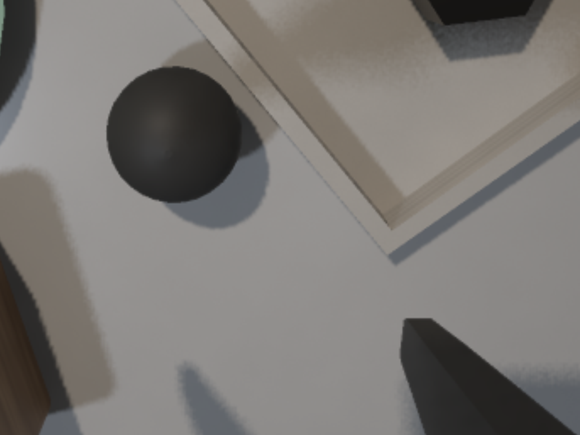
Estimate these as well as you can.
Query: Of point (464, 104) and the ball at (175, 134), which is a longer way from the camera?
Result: Point (464, 104), I'd say.
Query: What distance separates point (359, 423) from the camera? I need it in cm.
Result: It's roughly 27.4 cm from the lens.
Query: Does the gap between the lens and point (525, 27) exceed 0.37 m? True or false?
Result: false
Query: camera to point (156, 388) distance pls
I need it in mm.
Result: Depth: 262 mm.
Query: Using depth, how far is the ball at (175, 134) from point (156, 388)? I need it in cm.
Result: They're about 12.0 cm apart.
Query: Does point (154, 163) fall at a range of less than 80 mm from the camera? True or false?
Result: false
